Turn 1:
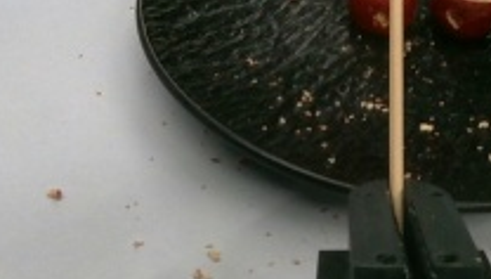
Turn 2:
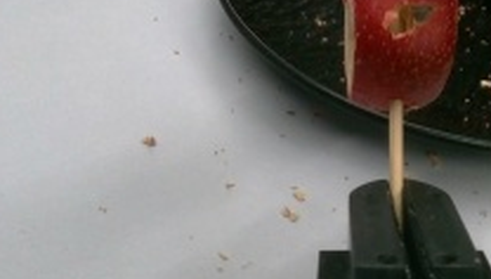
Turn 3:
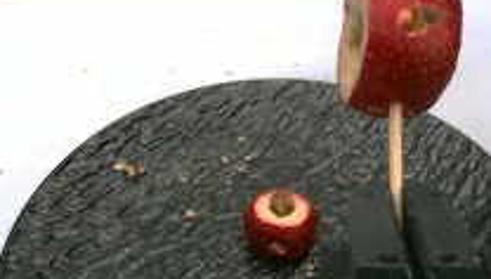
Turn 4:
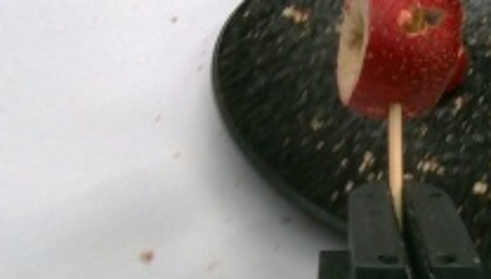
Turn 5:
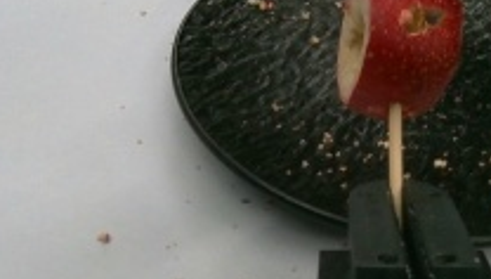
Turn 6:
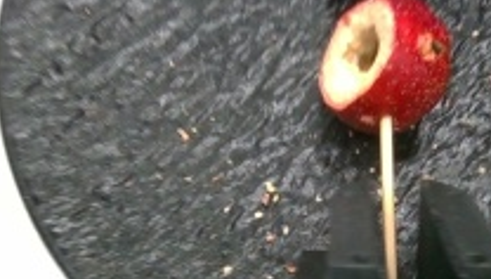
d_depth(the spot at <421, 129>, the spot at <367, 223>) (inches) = 1.6
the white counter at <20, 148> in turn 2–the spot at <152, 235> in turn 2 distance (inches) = 2.2
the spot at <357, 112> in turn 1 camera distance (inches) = 7.2
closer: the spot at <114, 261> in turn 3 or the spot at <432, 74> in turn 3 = spot at <432, 74> in turn 3
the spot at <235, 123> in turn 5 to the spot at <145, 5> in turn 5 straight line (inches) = 5.1
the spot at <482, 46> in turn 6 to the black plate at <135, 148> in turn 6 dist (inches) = 3.7
